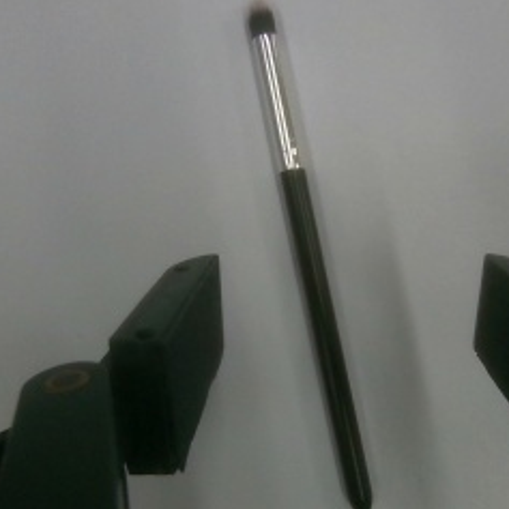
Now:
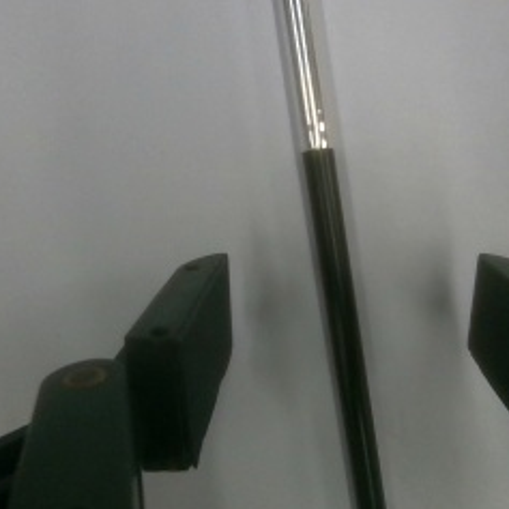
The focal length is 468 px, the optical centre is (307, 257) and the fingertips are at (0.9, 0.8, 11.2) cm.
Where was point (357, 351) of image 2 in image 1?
[339, 347]
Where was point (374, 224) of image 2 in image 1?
[347, 235]
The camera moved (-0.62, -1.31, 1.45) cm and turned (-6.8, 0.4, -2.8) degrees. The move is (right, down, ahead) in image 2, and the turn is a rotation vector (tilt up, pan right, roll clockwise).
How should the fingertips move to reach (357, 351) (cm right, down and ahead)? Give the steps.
In image 1: (339, 347)
Lens distortion: small
Corrected for the turn = (339, 347) rotated by (6.8, -0.4, 2.8) degrees = (332, 292)
Parallax in y = 292 - 351 = -59 px
Pixels from centre = 292 - 257 = 35 px
Depth = (focal length * move down - pixels from centre * move ahead) / parallax = (468 * (-1.31) - 35 * 1.45) / (-59) = (-613.08 - 50.75) / (-59) = -663.83 / (-59) = 11.3 cm
Right of the camera = (x - centre x) * depth / focal length = (357 - 307) * 11.3 / 468 = 1.2 cm
Down from the camera = (y - centre y) * depth / focal length = (351 - 257) * 11.3 / 468 = 2.3 cm
From the fingertips = (right, down, depth) - fingertips = (1.2, 2.3, 11.3) - (0.9, 0.8, 11.2) = (0.3, 1.5, 0.1) cm
If I closed now, would that point be between the fingertips? maybe
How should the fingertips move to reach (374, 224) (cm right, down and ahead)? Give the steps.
In image 1: (347, 235)
Lens distortion: small
Corrected for the turn = (347, 235) rotated by (6.8, -0.4, 2.8) degrees = (347, 181)
Parallax in y = 181 - 224 = -43 px
Pixels from centre = 181 - 257 = -76 px
Depth = (focal length * move down - pixels from centre * move ahead) / parallax = (468 * (-1.31) - (-76) * 1.45) / (-43) = (-613.08 - (-110.2)) / (-43) = -502.88 / (-43) = 11.7 cm
Right of the camera = (x - centre x) * depth / focal length = (374 - 307) * 11.7 / 468 = 1.7 cm
Down from the camera = (y - centre y) * depth / focal length = (224 - 257) * 11.7 / 468 = -0.8 cm
From the fingertips = (right, down, depth) - fingertips = (1.7, -0.8, 11.7) - (0.9, 0.8, 11.2) = (0.8, -1.6, 0.5) cm
If I closed now, would that point be between the fingertips? maybe
